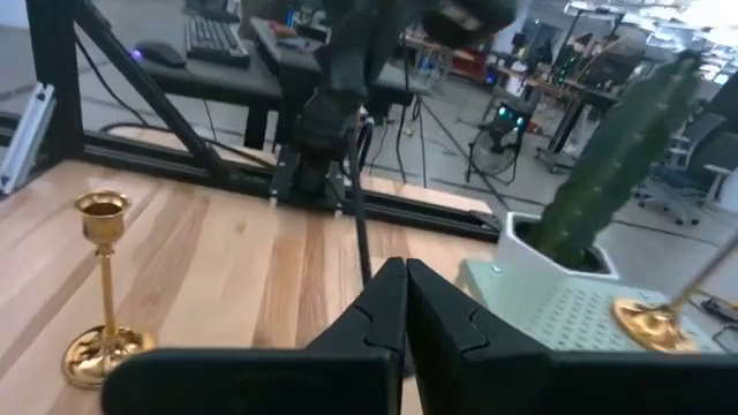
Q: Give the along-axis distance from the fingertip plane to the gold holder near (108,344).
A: That'd be 16.2 centimeters.
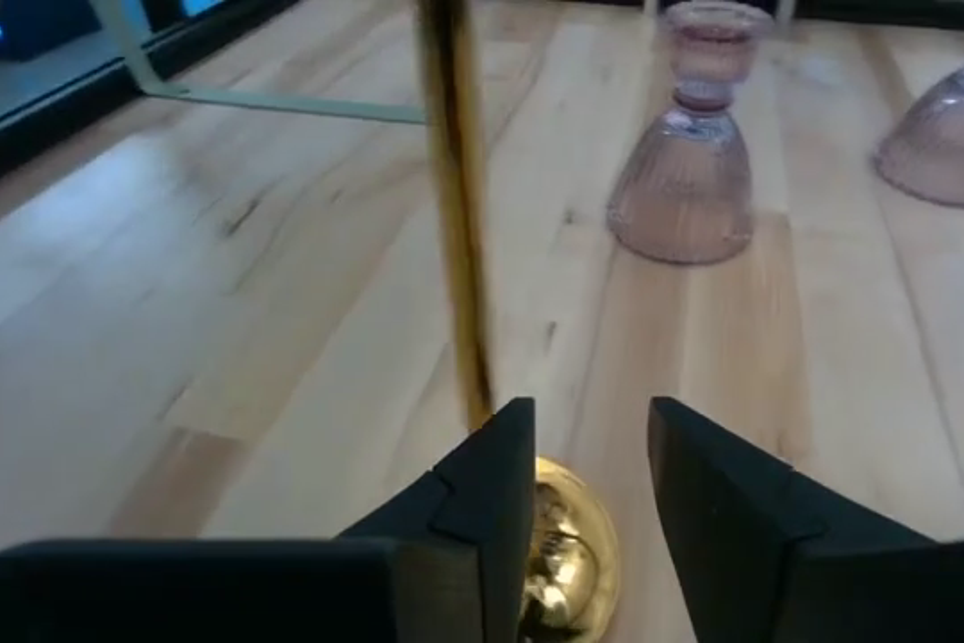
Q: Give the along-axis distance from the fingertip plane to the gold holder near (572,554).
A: That'd be 2.8 centimeters.
